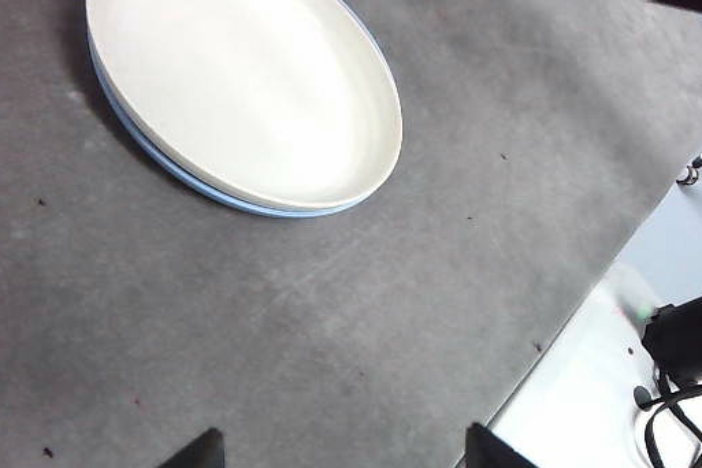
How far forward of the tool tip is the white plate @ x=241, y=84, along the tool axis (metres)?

Close to 0.313 metres.

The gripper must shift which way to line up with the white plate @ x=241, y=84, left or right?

I'm going with left.

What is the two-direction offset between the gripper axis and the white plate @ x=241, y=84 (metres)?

Go 0.068 metres left and 0.058 metres up.

